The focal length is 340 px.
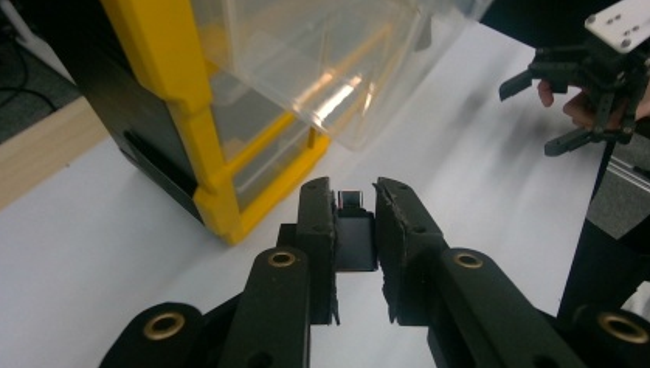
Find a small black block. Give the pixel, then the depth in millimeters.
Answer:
(356, 235), 94 millimeters

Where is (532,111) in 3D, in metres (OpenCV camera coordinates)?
(0.303, -0.106, 0.488)

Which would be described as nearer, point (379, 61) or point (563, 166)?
point (379, 61)

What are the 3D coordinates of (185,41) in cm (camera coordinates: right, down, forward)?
(-5.7, -5.8, 13.7)

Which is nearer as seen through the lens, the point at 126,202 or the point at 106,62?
the point at 106,62

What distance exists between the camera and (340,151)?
41.5 cm

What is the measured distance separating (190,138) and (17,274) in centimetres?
25.5

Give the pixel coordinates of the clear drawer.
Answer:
(329, 61)

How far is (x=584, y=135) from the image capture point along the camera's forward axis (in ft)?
1.127

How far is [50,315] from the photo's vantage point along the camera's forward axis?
0.286 m

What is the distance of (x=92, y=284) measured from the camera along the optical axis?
30.2 cm

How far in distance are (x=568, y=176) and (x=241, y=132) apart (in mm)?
425

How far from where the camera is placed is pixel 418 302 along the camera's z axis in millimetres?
78

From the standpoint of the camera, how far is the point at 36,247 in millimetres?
313

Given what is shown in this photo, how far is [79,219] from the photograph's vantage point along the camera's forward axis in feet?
1.087

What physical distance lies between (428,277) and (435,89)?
46.5cm

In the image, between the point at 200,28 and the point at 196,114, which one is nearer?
the point at 200,28

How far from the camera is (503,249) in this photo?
37.0cm
